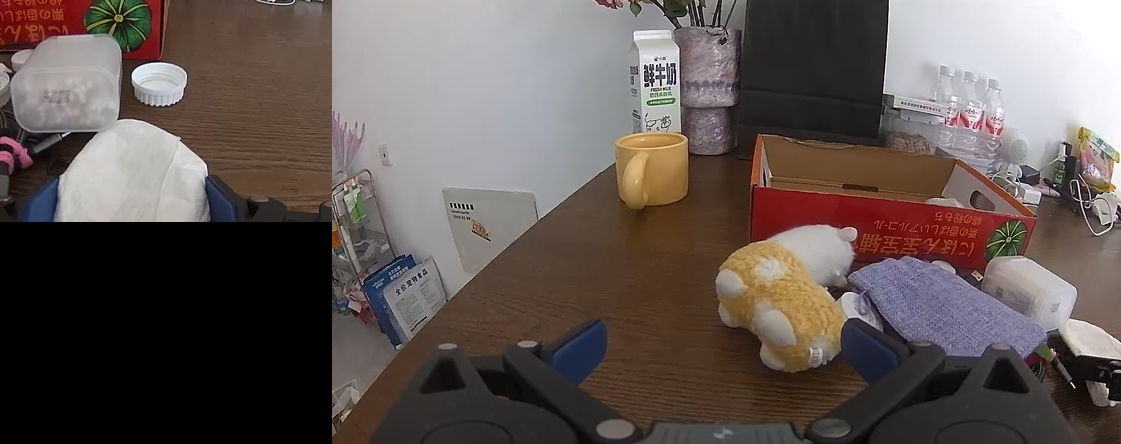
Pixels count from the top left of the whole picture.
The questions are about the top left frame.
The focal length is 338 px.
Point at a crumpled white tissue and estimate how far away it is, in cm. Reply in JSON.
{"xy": [131, 184], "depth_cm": 12.6}
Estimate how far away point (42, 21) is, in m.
0.29
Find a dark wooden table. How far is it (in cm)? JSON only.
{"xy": [289, 93], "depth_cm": 25.7}
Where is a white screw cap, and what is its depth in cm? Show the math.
Position in the image: (158, 84)
Edge pixels: (131, 84), (186, 84)
Span in pixels = 186 - 131 = 55 px
Physical span ~ 4.0 cm
Distance = focal length * physical span / span in pixels = 338 * 4.0 / 55 = 24.6 cm
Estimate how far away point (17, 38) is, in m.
0.30
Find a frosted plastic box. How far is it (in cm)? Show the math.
Position in the image: (68, 89)
Edge pixels: (10, 85), (120, 83)
Span in pixels = sqrt((120 - 10)**2 + (85 - 83)**2) = 110 px
Physical span ~ 6.4 cm
Distance = focal length * physical span / span in pixels = 338 * 6.4 / 110 = 19.7 cm
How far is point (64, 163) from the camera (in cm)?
19.3
